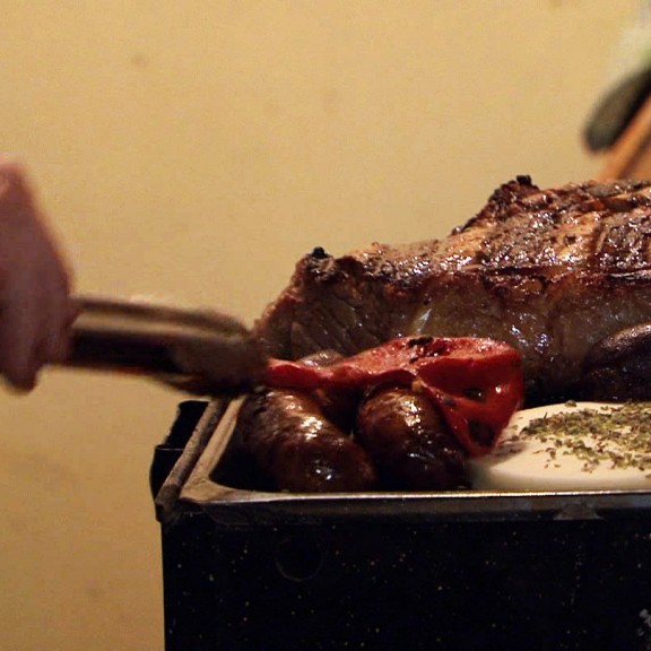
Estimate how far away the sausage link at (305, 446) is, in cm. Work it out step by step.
Edge pixels: (252, 393), (344, 491)
Actual size: about 5.0 cm
Apparent size = sqrt((344 - 252)^2 + (491 - 393)^2) = 134 px
Focal length: about 3060 px
Depth = focal length * actual size / apparent size = 3060 * 5.0 / 134 = 114.2 cm
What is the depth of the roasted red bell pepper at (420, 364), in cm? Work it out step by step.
Edge pixels: (267, 361), (498, 441)
Actual size: about 9.5 cm
Apparent size = sqrt((498 - 267)^2 + (441 - 361)^2) = 244 px
Depth = focal length * actual size / apparent size = 3060 * 9.5 / 244 = 119.1 cm
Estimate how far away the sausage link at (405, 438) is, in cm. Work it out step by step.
Edge pixels: (356, 438), (456, 439)
Actual size: about 3.7 cm
Apparent size = sqrt((456 - 356)^2 + (439 - 438)^2) = 100 px
Depth = focal length * actual size / apparent size = 3060 * 3.7 / 100 = 113.2 cm
